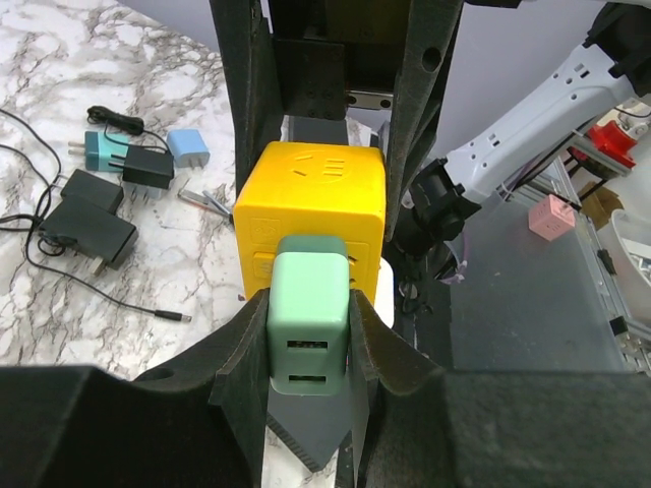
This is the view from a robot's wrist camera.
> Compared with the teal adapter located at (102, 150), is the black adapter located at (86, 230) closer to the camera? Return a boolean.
true
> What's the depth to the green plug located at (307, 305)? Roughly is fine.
0.12 m
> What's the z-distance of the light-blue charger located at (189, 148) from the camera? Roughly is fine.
0.51 m
